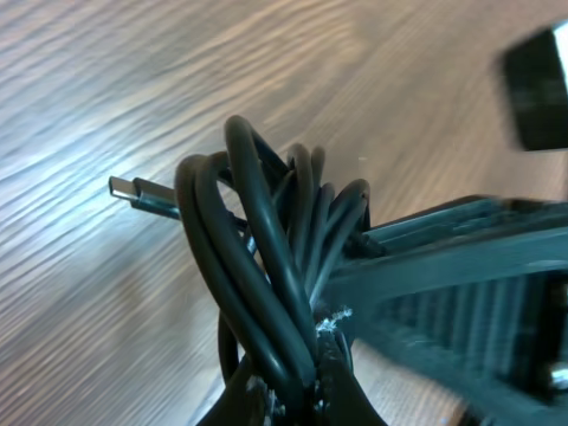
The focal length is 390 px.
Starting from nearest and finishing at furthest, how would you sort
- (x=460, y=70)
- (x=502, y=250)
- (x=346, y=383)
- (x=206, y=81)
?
(x=346, y=383) → (x=502, y=250) → (x=206, y=81) → (x=460, y=70)

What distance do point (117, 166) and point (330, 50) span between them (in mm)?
198

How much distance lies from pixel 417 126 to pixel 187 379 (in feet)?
0.938

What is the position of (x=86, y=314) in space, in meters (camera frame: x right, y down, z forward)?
(-0.110, 0.057, 0.220)

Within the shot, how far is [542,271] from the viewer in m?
0.096

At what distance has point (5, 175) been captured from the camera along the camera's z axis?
0.213 metres

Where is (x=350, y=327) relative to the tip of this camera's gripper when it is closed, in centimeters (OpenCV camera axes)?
(1.4, -0.3, 0.9)

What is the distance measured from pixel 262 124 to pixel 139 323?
0.517 feet

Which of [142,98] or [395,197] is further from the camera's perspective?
[395,197]

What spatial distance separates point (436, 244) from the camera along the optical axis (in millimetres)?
103

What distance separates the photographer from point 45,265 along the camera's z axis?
0.706ft

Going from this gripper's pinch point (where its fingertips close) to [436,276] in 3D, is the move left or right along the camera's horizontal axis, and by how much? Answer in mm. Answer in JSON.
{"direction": "right", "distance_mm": 36}

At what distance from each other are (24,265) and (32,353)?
46 millimetres

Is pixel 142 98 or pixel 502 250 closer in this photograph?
pixel 502 250

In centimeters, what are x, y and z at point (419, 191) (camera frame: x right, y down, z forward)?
(12.4, -2.0, 34.5)

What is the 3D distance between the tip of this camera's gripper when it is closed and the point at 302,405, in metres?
0.017

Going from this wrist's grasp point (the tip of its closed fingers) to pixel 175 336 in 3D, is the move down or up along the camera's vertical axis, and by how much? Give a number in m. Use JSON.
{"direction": "down", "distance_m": 0.042}

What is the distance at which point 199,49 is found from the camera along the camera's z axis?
0.895ft

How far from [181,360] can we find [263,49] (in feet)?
0.748

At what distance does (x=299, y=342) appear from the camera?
0.272 ft

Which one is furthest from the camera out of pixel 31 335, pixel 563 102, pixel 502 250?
pixel 31 335

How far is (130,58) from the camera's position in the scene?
251mm

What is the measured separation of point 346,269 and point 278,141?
0.648 ft

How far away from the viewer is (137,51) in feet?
0.833

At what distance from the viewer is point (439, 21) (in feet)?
1.286

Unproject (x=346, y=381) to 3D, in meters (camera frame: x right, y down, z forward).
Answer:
(0.011, 0.029, 0.066)

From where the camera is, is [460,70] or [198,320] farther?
[460,70]
